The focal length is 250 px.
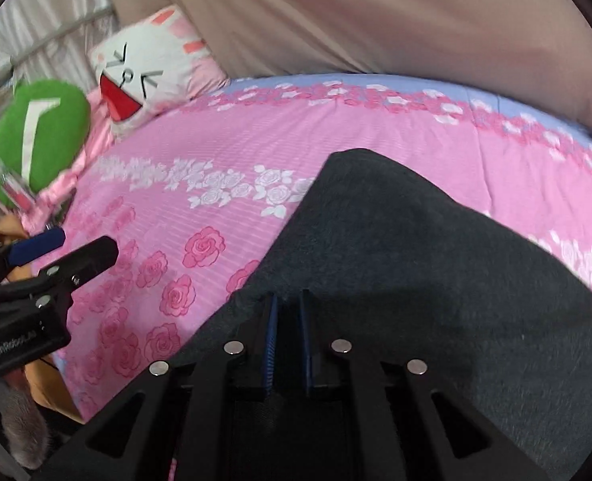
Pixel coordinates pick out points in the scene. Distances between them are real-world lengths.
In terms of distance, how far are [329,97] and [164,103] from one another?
0.462 metres

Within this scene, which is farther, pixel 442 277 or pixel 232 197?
pixel 232 197

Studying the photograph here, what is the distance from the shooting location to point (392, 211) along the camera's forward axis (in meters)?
0.131

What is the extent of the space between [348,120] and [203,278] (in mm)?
256

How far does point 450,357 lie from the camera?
0.287ft

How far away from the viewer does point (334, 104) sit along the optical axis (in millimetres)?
330

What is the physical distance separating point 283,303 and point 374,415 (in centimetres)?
8.0

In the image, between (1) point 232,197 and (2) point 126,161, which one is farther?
(2) point 126,161

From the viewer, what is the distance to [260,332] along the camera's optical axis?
8.4cm

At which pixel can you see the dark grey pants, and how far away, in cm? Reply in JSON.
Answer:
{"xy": [410, 265], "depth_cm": 11.6}

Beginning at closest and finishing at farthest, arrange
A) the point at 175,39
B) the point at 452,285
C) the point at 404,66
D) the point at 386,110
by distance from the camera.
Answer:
the point at 452,285, the point at 386,110, the point at 404,66, the point at 175,39

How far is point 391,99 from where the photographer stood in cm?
32.0

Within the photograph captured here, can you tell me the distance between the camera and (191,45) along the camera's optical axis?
0.473 metres

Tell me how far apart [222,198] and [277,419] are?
0.624ft

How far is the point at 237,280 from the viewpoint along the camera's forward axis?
16.0cm

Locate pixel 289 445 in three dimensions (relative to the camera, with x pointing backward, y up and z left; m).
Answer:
(-0.081, -0.090, 0.002)

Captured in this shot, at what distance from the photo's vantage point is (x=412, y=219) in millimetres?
125

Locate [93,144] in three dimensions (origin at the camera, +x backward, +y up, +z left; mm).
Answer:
(-471, 266, 563)
